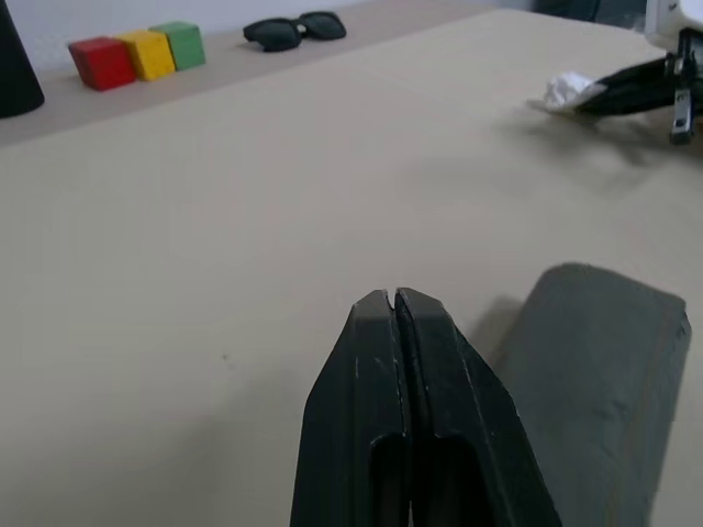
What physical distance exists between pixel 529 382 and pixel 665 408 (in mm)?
42

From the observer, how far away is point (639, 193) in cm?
27.1

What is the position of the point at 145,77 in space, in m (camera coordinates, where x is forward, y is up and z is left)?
(0.448, 0.196, 0.215)

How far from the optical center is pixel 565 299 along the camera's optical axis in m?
0.167

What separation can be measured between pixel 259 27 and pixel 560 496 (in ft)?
1.834

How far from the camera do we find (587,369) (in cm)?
14.1

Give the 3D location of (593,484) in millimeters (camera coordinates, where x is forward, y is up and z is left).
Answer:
(115, -59, -65)

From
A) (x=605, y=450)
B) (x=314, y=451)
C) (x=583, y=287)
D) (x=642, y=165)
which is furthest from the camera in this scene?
(x=642, y=165)

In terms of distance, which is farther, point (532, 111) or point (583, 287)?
point (532, 111)

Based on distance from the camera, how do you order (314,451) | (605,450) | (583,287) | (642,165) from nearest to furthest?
(314,451) → (605,450) → (583,287) → (642,165)

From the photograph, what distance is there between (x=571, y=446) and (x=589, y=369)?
29 mm

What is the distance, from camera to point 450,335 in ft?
0.242

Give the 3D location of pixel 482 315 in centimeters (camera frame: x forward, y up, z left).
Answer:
(19.6, -2.3, -5.9)

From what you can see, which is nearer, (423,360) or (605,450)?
(423,360)

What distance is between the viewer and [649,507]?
11.5 centimetres

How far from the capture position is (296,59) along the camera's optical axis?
1.639ft

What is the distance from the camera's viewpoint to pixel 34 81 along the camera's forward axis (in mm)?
389

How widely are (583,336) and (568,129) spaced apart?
0.817 feet

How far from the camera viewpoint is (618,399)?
5.23 inches

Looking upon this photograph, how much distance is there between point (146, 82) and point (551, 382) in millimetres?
472

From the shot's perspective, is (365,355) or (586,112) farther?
(586,112)

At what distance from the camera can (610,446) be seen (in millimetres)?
123

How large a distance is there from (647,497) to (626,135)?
0.303 metres
